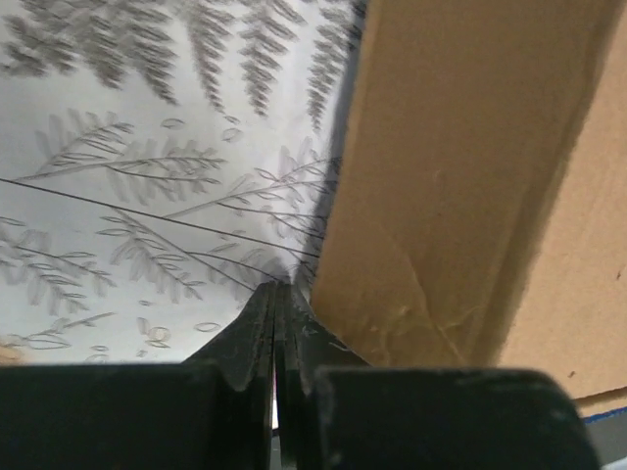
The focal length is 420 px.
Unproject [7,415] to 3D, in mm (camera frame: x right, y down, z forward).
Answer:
(-22, 13, 29)

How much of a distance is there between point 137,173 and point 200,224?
24mm

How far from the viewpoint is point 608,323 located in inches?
4.62

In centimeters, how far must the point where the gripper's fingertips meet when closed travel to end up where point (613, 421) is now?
26.6

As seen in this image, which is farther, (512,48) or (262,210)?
(262,210)

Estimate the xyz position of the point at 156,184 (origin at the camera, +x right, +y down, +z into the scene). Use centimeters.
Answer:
(-4.6, -1.5, 12.0)

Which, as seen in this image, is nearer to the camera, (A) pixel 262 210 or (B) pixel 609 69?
(B) pixel 609 69

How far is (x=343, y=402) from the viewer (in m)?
0.031

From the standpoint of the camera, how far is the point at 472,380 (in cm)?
3.3

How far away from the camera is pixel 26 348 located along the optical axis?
12.7 cm

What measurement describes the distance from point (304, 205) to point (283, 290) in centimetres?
2.9

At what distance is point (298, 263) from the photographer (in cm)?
14.9

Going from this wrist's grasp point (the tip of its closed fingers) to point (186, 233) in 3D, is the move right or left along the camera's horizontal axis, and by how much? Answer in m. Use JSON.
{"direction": "left", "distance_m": 0.028}

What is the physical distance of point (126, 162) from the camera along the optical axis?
0.115 meters

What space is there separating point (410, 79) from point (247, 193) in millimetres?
57

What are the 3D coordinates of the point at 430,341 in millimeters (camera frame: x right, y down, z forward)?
(30, 27, 108)

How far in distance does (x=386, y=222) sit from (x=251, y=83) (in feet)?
0.179

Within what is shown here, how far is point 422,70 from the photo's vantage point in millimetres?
107

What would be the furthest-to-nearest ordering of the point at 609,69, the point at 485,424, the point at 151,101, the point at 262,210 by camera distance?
the point at 262,210, the point at 151,101, the point at 609,69, the point at 485,424

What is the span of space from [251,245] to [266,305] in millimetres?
31

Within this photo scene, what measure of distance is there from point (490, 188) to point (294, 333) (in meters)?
0.054

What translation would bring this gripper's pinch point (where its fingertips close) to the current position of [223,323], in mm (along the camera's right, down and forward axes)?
(-21, 11, 0)

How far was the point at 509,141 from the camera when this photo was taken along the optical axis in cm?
9.1

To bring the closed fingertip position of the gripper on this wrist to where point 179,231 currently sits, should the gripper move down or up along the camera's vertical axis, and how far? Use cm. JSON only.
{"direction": "up", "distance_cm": 2.1}

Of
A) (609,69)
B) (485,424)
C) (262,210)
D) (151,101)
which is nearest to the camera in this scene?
(485,424)

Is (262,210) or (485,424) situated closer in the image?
(485,424)

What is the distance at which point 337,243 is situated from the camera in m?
0.134
